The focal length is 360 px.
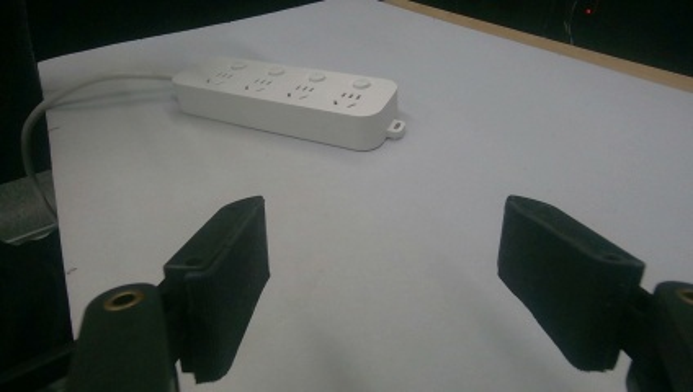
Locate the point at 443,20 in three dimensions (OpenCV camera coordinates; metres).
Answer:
(0.147, -0.264, 0.532)

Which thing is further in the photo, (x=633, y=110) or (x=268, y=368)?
(x=633, y=110)

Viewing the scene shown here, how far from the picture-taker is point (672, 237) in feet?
0.67

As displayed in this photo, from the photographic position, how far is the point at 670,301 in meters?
0.06

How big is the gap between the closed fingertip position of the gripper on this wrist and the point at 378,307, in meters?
0.08

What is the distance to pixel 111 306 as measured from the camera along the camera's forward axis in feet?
0.20

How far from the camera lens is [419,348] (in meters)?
0.16

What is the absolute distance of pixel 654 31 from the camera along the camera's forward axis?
0.96 metres

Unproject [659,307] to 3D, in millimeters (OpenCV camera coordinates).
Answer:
(55, 20, 62)

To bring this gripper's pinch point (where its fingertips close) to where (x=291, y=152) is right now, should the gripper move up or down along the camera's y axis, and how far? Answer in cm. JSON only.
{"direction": "up", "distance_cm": 4.0}

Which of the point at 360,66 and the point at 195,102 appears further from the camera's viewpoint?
the point at 360,66

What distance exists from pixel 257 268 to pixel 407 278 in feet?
0.38

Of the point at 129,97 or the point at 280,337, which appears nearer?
the point at 280,337

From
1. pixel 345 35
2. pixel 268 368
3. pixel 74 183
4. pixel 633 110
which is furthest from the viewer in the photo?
pixel 345 35

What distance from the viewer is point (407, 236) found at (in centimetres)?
21.0

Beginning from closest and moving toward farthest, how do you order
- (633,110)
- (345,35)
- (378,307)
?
(378,307) < (633,110) < (345,35)

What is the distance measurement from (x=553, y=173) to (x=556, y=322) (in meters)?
0.20

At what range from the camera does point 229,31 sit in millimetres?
510

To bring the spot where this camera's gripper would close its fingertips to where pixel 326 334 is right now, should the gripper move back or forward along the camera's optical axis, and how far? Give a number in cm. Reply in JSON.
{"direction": "forward", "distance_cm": 5.3}

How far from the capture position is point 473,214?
22.1 centimetres

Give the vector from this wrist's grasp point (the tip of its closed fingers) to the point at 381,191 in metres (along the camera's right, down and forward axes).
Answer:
(0.015, -0.009, 0.127)

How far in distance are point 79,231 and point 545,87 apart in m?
0.41

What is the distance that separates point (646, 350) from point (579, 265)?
1.8 cm

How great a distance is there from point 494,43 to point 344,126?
0.995ft

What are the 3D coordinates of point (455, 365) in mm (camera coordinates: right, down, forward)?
(47, 73, 153)

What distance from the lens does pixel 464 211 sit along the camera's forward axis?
0.22 m

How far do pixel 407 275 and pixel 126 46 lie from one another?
493mm
